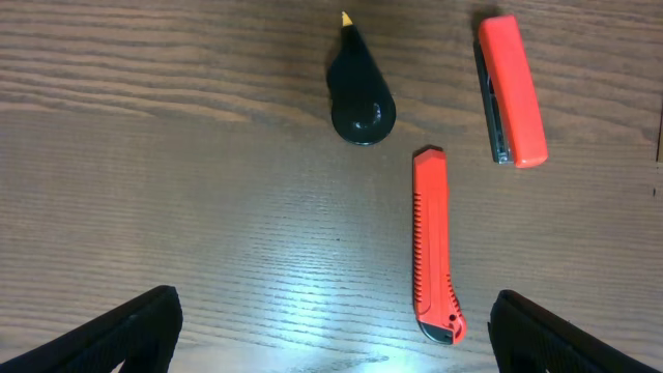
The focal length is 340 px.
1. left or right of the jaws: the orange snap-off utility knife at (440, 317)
Pretty sure it's right.
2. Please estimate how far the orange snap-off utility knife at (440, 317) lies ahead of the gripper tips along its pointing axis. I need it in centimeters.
11.3 centimeters more.
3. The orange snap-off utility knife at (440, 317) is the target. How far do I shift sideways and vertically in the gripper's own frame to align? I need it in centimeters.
You'd move 8.1 centimeters to the right and 12.8 centimeters down.
